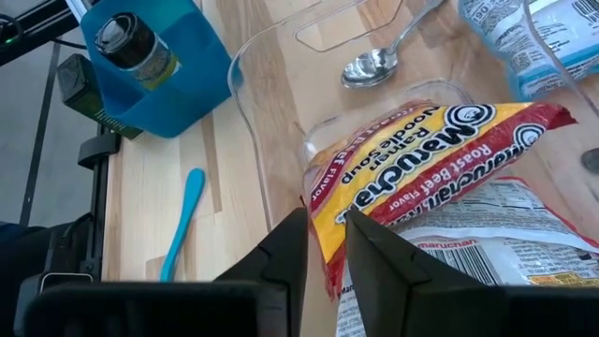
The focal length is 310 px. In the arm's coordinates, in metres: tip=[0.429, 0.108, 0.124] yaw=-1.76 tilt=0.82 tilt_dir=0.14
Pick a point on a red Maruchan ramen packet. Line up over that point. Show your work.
Red Maruchan ramen packet: at (429, 150)
Spot straight below the gripper: (373, 262)
Offset right in the image ≈ 0.042 m
Offset up in the image ≈ 0.044 m
Image right, in the arm's axes = (cos(yaw), sin(yaw)) = (cos(-1.76), sin(-1.76)) = (-0.188, -0.982)
Image up, in the arm's axes = (-sin(yaw), cos(yaw)) = (0.982, -0.188)
Move = offset right * image right + offset up * image up = 0.042 * (-0.188, -0.982) + 0.044 * (0.982, -0.188) = (0.035, -0.050) m
New position = tip + move = (0.429, 0.108) + (0.035, -0.050) = (0.464, 0.058) m
Distance to move = sqrt(0.035^2 + (-0.050)^2) = 0.061 m
Lined up to begin with (within 0.02 m)? 0.061 >= 0.02, so no
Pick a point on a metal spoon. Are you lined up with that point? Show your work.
Metal spoon: at (372, 66)
Spot straight below the gripper: (373, 262)
Offset right in the image ≈ 0.017 m
Offset up in the image ≈ 0.161 m
Image right, in the arm's axes = (cos(yaw), sin(yaw)) = (cos(-1.76), sin(-1.76)) = (-0.188, -0.982)
Image up, in the arm's axes = (-sin(yaw), cos(yaw)) = (0.982, -0.188)
Move = offset right * image right + offset up * image up = 0.017 * (-0.188, -0.982) + 0.161 * (0.982, -0.188) = (0.155, -0.047) m
New position = tip + move = (0.429, 0.108) + (0.155, -0.047) = (0.584, 0.061) m
Distance to move = sqrt(0.155^2 + (-0.047)^2) = 0.162 m
Lined up (within 0.02 m)? 0.162 >= 0.02, so no
